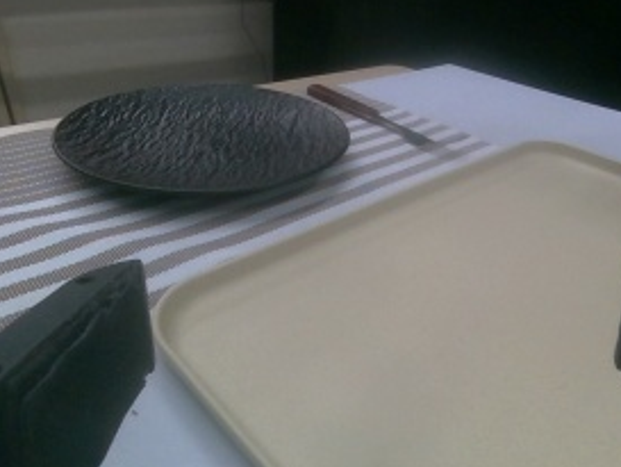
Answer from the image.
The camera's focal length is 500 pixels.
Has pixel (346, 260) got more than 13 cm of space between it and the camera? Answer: yep
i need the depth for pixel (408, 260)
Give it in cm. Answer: The camera is 27.4 cm from pixel (408, 260).
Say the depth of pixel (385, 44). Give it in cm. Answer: The depth is 127.6 cm.
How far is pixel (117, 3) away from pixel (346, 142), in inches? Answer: Looks like 53.3 in.
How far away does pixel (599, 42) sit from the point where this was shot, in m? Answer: Maybe 0.787 m.
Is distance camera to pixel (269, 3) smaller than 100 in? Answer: yep
